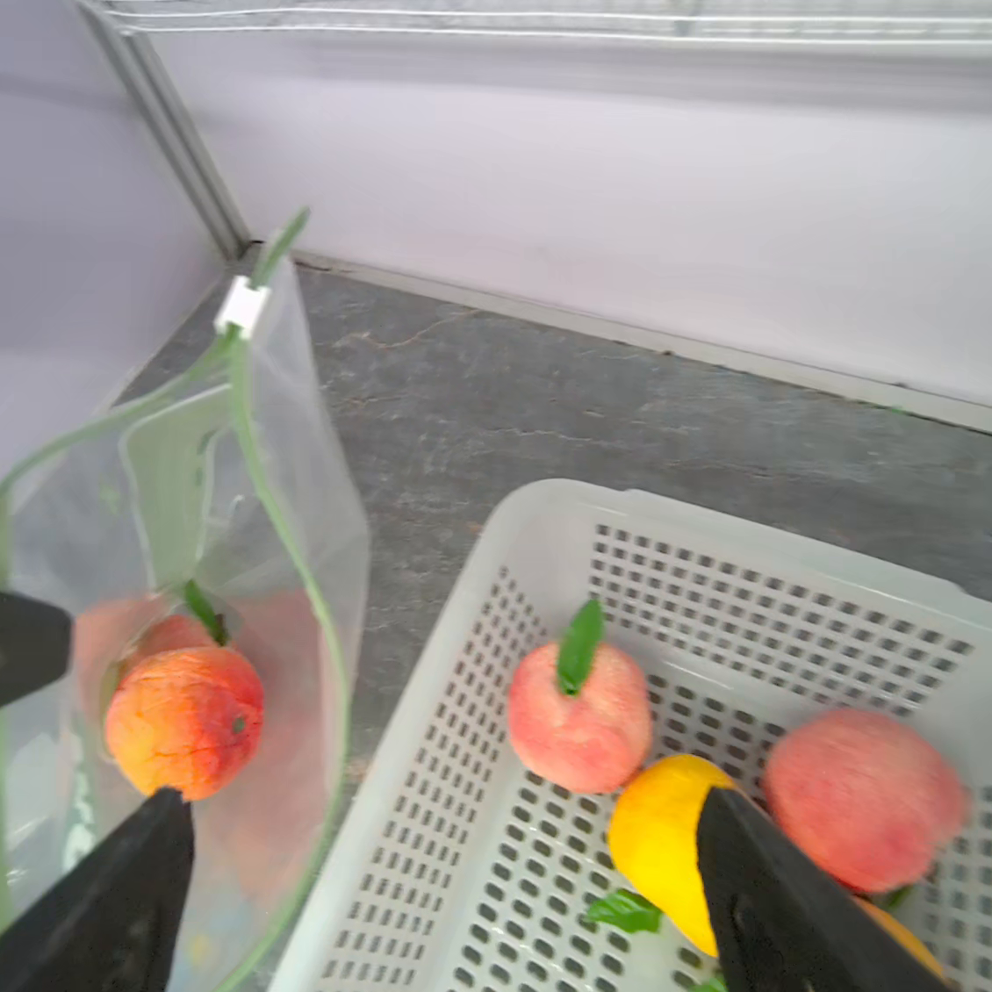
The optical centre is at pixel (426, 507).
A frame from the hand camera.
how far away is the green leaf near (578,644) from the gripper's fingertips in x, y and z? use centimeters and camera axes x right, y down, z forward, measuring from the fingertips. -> (7.2, 2.2, 21.0)
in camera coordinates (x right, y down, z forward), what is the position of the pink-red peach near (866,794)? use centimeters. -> (17.9, 11.8, 24.7)
